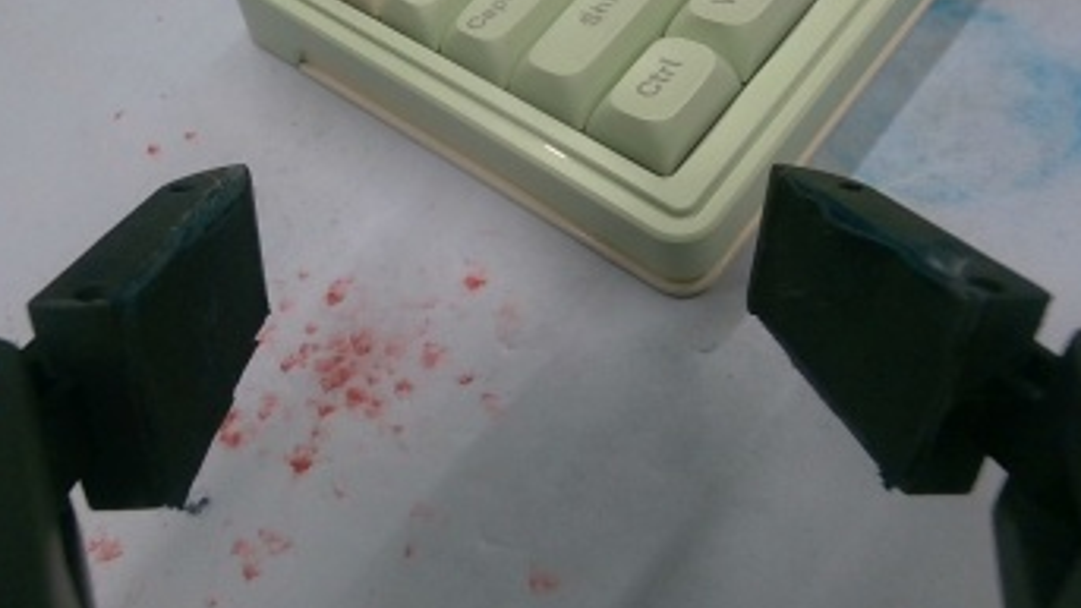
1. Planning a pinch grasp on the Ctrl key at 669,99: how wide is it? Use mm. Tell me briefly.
23 millimeters or so.
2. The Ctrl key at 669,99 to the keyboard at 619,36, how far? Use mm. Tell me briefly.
About 17 millimeters, straight-line.
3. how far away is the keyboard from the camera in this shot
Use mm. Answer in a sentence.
That's 123 millimeters.
